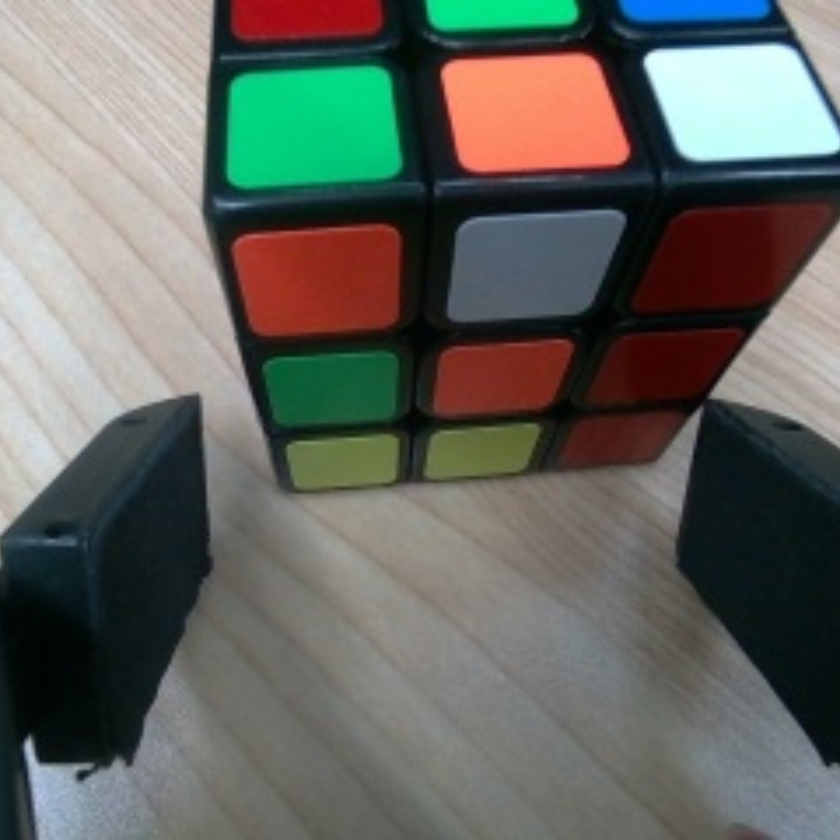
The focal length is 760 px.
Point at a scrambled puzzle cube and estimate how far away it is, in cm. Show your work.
Pixel: (533, 183)
Edges: (215, 245), (817, 245)
Span in pixels = 817 − 215 = 602 px
True span ≈ 4.8 cm
Depth = focal length × true span ÷ span in pixels = 760 × 4.8 ÷ 602 = 6.1 cm
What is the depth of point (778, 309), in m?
0.126
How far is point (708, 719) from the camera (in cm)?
9.5
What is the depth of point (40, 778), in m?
0.087
